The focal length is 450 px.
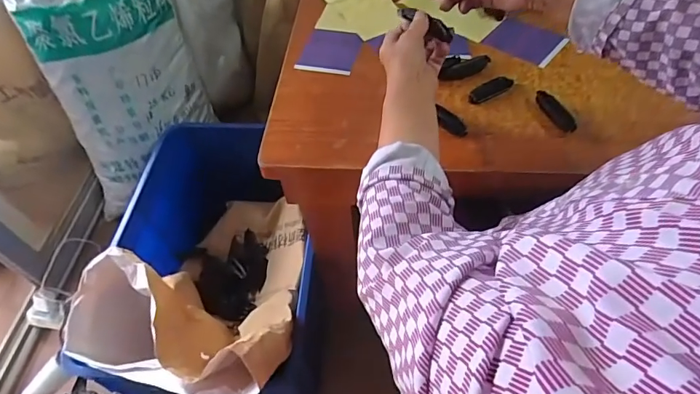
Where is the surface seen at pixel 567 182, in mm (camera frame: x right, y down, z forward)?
(279, -19, 580)

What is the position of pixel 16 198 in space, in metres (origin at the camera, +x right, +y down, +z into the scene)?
(-1.012, 0.003, 1.372)

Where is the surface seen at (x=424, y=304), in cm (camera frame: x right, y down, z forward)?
(4.4, 6.3, 26.4)

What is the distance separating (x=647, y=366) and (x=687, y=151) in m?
0.165

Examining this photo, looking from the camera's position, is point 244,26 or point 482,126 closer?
point 482,126

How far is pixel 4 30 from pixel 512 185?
3.941ft

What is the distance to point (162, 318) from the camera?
678 mm

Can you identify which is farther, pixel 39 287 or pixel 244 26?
pixel 244 26

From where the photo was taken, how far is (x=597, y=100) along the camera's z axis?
64.2 cm

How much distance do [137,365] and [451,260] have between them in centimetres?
62.5

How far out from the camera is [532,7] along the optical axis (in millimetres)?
503

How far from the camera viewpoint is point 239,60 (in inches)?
56.20

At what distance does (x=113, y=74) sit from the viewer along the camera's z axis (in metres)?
1.037

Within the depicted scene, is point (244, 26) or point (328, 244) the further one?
point (244, 26)

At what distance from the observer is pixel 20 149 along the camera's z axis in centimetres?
129.5

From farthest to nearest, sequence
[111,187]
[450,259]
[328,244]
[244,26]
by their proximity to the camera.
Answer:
[244,26]
[111,187]
[328,244]
[450,259]

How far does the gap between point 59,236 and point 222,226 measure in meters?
0.412

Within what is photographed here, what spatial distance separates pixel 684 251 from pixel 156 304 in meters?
0.674

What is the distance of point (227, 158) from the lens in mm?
1110

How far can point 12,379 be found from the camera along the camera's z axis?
3.447ft

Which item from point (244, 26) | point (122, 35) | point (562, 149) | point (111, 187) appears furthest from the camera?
point (244, 26)

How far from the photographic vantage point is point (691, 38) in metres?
0.408

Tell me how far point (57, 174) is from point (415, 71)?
4.264 feet
